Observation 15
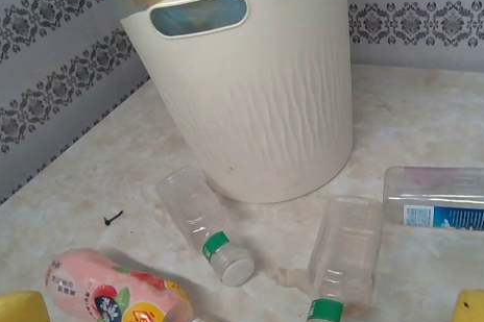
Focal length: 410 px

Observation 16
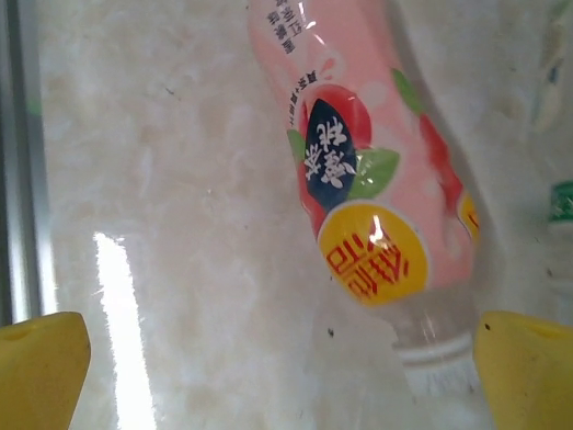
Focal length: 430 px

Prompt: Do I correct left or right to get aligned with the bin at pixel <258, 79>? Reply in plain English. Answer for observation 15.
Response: Right, judging by the image.

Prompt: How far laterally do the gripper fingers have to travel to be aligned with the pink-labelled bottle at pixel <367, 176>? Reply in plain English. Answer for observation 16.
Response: 3 centimetres to the right, approximately.

